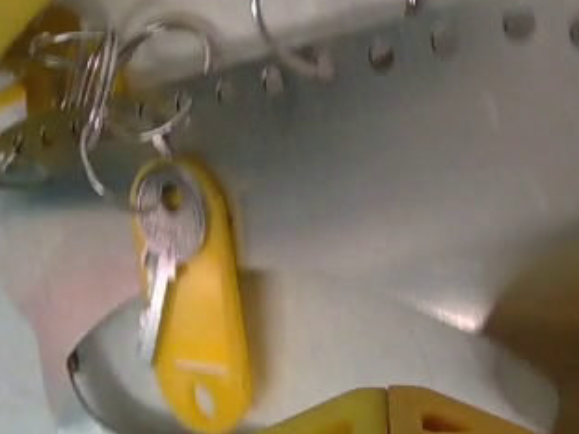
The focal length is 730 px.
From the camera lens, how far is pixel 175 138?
131 mm

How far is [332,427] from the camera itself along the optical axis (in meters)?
0.083

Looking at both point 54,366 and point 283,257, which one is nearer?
point 283,257

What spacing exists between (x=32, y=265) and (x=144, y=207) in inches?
1.75

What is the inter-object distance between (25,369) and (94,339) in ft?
0.104

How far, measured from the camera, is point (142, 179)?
0.443 ft

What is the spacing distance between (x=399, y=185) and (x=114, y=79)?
6.7 cm

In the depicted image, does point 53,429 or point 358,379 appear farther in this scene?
point 53,429

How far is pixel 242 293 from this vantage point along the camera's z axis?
13.4 cm

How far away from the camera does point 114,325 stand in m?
0.161

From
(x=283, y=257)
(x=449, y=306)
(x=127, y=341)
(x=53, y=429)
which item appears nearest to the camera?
(x=449, y=306)

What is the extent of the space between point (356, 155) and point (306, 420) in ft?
0.144

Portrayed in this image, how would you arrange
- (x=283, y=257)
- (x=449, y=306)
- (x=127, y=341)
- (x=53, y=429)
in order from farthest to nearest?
(x=53, y=429), (x=127, y=341), (x=283, y=257), (x=449, y=306)

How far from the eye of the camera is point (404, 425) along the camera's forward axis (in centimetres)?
7.9

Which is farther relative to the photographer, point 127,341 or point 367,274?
point 127,341

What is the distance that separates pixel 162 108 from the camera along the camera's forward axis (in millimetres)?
132

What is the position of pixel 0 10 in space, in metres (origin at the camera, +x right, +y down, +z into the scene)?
(-0.049, -0.035, 0.128)

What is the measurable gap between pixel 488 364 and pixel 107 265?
0.270 feet

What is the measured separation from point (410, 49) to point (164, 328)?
0.068m

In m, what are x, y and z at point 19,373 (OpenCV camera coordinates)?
(-0.065, 0.038, 0.191)

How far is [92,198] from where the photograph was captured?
0.485ft

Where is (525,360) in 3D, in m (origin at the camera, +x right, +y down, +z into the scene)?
(0.032, 0.019, 0.097)

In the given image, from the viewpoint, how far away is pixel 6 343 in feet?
0.635
